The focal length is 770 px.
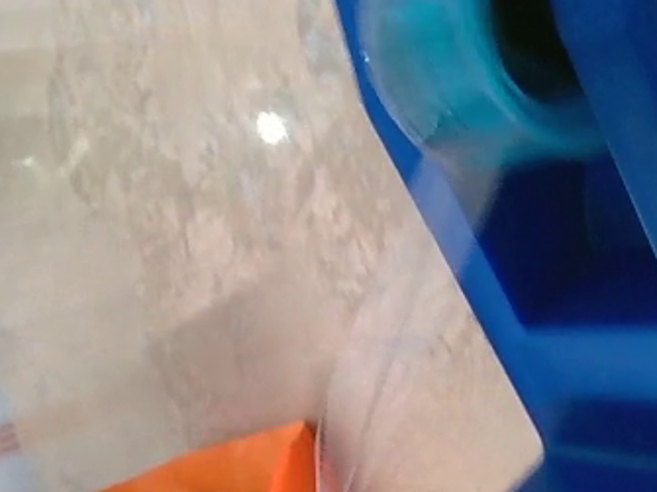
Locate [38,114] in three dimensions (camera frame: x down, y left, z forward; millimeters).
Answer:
(-80, 179, 483)

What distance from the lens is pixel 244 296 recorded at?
324 mm

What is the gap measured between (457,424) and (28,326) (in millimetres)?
510

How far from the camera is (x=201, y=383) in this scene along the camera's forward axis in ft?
1.256

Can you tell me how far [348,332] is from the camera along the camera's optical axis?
0.268 meters

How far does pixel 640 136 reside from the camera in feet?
0.314

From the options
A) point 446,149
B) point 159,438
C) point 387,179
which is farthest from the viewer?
point 159,438

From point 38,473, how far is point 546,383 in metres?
0.772

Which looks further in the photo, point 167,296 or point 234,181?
point 167,296

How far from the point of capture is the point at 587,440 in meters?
0.135

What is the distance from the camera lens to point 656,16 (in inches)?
3.56

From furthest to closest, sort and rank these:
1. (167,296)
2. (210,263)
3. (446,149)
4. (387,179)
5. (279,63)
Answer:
(167,296) > (210,263) > (279,63) > (387,179) > (446,149)

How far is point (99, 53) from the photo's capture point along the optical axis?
384mm

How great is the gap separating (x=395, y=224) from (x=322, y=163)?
3.8cm

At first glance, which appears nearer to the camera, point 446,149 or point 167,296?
point 446,149

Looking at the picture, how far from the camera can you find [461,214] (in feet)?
0.413

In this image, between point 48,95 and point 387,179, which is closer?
point 387,179

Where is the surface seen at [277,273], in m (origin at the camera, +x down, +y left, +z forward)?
(0.011, 0.020, 0.297)

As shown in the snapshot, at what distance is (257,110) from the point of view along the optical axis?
0.924 feet

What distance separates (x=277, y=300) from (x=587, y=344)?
19.0cm

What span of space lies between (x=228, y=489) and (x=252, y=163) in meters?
0.172

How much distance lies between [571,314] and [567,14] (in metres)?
0.051

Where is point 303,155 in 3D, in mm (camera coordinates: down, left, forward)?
(-30, 9, 265)
